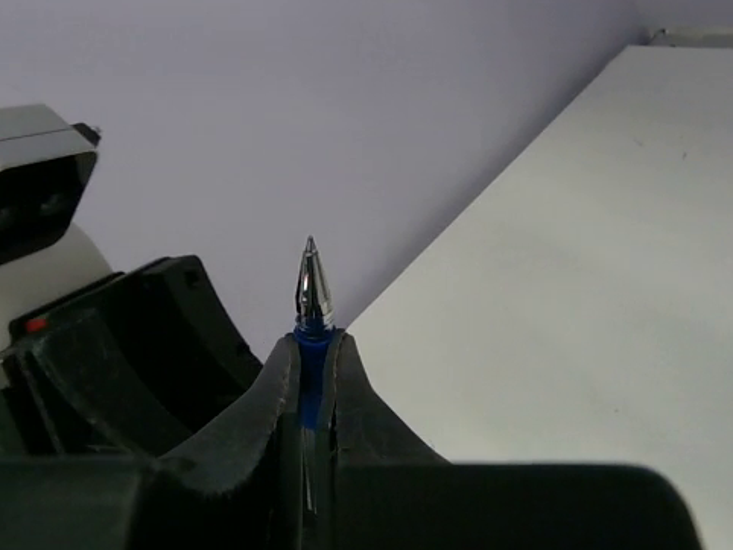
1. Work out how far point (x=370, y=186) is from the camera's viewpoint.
64.7 centimetres.
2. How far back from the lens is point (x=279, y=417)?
9.3 centimetres.
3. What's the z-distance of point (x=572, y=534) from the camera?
3.2 centimetres.
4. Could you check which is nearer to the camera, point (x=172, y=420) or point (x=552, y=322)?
Point (x=172, y=420).
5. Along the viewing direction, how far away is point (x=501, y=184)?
67.0 centimetres.
